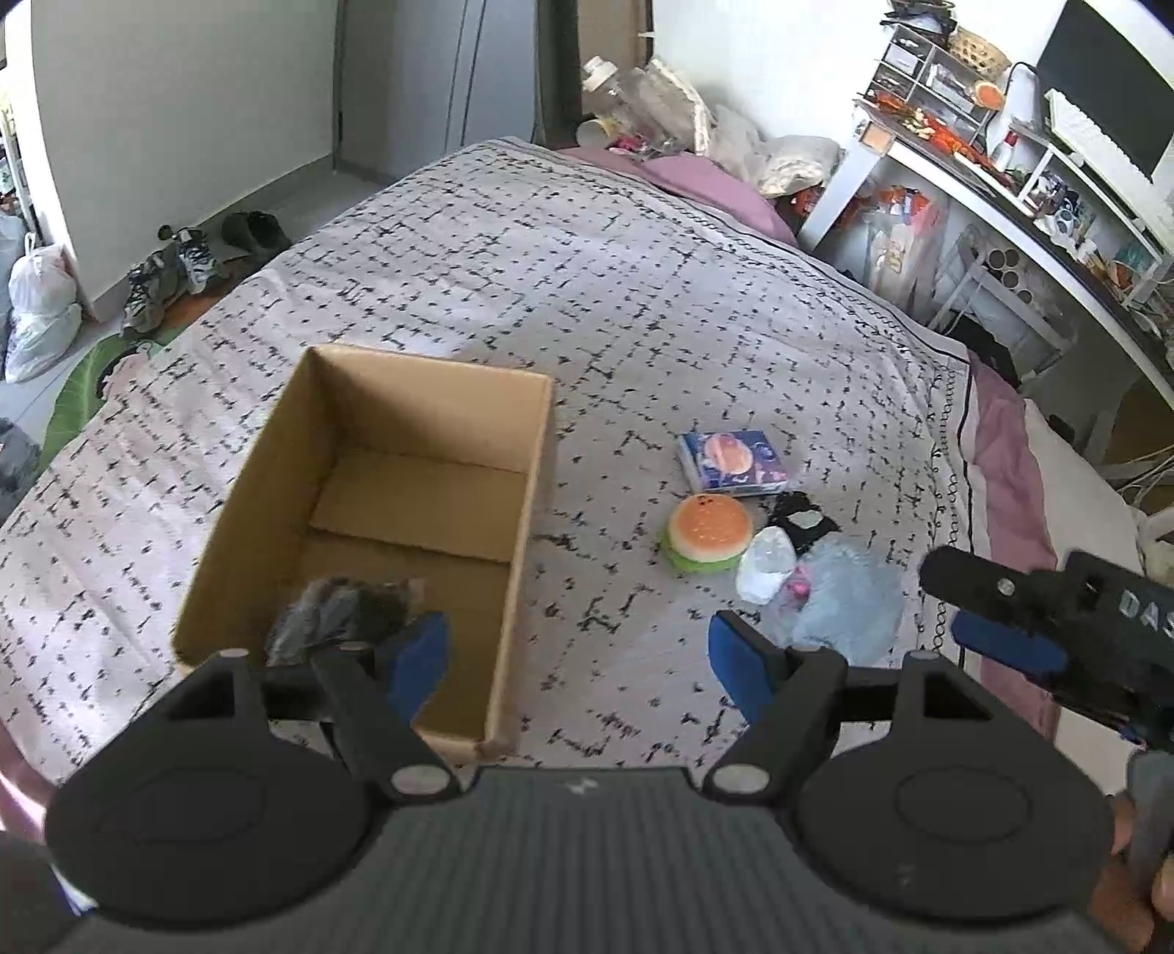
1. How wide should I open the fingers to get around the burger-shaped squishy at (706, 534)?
approximately 5.9 centimeters
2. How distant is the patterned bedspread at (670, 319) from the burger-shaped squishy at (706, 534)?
approximately 26.3 centimeters
